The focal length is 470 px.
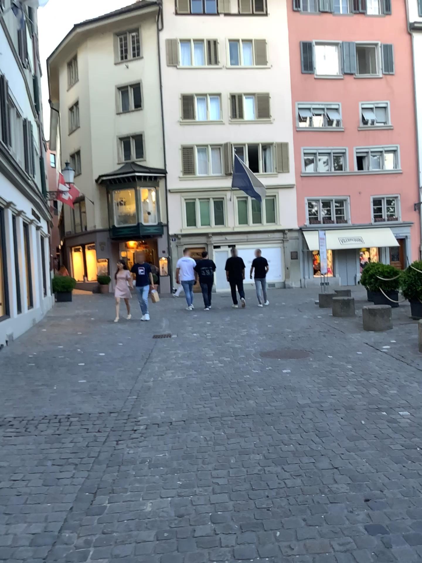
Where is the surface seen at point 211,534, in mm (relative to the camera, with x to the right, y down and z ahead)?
(4, 1238, 2242)

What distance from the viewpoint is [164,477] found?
2.87 metres

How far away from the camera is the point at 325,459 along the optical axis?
296cm

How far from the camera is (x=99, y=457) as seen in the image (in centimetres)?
324

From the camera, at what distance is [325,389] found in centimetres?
448

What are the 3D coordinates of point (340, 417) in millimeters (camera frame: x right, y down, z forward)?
(1034, 1127, 3711)

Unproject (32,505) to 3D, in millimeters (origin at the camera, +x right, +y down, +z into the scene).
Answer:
(-990, 1287, 2621)

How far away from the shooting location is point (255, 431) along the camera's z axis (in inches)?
139

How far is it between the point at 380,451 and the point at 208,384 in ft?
7.10

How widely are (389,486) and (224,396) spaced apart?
2.09 meters

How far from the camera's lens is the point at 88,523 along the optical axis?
242 cm

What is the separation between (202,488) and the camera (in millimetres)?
2695

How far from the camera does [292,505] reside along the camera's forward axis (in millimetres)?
2438

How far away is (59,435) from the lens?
370 cm
